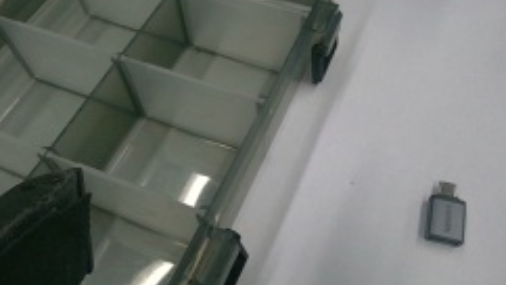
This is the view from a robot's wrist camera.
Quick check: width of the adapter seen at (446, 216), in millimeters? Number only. 15
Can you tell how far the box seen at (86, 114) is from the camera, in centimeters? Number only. 17
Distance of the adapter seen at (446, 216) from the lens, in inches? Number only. 7
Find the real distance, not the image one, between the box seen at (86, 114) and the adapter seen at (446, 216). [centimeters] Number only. 15
